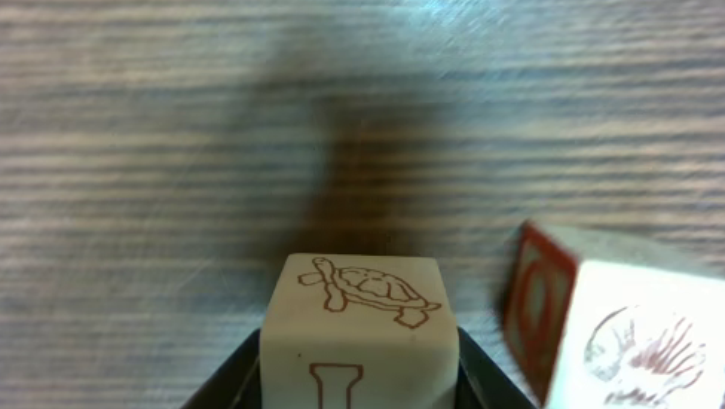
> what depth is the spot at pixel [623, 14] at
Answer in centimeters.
Depth: 10.1 centimeters.
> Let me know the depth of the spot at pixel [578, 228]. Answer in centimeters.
I'd say 11.1 centimeters.
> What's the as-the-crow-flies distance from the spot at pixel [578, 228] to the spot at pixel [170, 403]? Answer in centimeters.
It's about 10.8 centimeters.
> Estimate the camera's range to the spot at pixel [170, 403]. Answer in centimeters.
Looks like 12.2 centimeters.
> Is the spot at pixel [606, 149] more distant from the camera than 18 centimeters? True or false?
False
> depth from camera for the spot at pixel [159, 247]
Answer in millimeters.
113 millimeters.
